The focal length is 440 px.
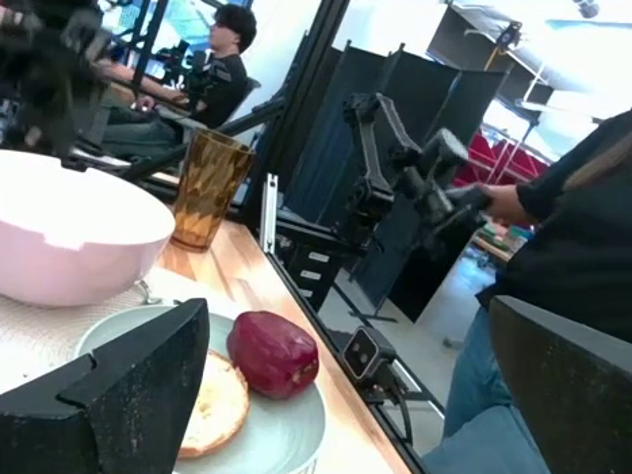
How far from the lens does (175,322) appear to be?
0.291ft

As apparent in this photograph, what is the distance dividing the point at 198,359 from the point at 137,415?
0.085 feet

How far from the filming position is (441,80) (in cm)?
284.8

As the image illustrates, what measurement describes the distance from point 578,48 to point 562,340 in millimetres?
4649

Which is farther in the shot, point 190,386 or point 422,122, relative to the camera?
point 422,122

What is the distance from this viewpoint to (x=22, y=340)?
32.1 centimetres

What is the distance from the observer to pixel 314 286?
0.94 m

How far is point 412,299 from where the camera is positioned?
131.95 inches

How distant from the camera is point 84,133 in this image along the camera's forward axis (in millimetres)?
455

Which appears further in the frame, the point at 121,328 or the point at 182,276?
the point at 182,276

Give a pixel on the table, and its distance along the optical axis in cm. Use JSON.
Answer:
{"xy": [198, 274], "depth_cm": 55.1}

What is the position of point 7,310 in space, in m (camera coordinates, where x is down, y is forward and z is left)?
(0.059, 0.342, 0.246)

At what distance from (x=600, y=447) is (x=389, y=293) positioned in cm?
339.4

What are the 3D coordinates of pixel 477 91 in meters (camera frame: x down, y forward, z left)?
(-0.936, 2.834, -1.035)

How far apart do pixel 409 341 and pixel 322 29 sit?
257.6 cm

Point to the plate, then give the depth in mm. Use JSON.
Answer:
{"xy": [295, 432], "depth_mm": 342}

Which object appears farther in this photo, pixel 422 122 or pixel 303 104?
pixel 422 122

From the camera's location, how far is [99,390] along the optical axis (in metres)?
0.06

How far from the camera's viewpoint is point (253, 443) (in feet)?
1.04
